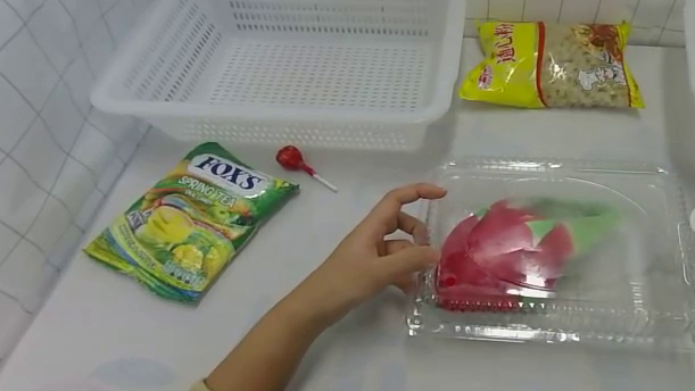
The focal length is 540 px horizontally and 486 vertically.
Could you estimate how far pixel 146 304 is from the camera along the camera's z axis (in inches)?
20.93

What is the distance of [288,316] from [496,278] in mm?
153

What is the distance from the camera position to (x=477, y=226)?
42.6cm

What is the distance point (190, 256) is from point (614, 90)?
1.526 feet

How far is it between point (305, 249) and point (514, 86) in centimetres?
29.1

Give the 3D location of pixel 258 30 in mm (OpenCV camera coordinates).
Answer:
(-113, -237, 719)

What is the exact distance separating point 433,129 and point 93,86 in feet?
1.091

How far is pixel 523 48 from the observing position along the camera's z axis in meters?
0.574

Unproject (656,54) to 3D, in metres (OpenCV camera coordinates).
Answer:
(0.377, -0.190, 0.600)

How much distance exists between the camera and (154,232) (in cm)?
54.8

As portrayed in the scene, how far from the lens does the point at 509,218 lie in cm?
42.2

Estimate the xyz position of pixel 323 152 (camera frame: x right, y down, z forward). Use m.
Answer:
(-0.024, -0.051, 0.594)

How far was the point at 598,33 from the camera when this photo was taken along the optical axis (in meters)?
0.578

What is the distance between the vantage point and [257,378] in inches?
15.96

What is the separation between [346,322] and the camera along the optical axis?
0.494 m

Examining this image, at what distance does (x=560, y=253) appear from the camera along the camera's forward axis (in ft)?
1.373

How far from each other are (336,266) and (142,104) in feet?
1.069

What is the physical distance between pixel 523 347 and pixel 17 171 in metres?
0.429
